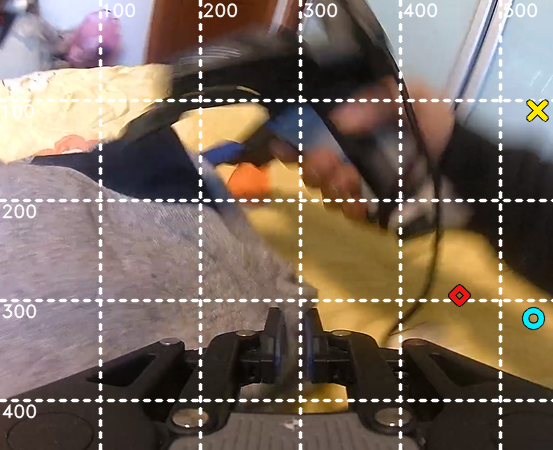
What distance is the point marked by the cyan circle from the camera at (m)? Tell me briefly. 0.280 m.
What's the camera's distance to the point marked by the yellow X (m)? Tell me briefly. Looks like 0.632 m.
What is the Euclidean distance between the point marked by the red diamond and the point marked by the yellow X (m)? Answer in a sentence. It's about 0.678 m.
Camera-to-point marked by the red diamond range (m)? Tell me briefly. Looks like 0.284 m.
